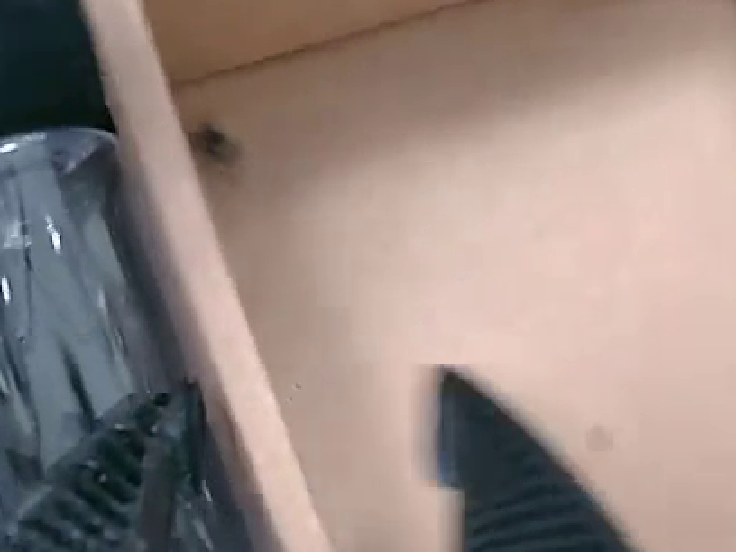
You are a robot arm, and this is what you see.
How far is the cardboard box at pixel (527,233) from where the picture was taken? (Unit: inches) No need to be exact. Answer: 8
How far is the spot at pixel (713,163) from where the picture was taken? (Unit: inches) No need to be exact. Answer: 9
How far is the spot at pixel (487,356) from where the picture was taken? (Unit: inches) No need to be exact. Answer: 8
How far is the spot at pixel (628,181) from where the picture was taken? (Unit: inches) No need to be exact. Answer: 9
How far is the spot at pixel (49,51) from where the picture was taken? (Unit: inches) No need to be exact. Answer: 7
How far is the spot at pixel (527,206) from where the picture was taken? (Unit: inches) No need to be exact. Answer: 8
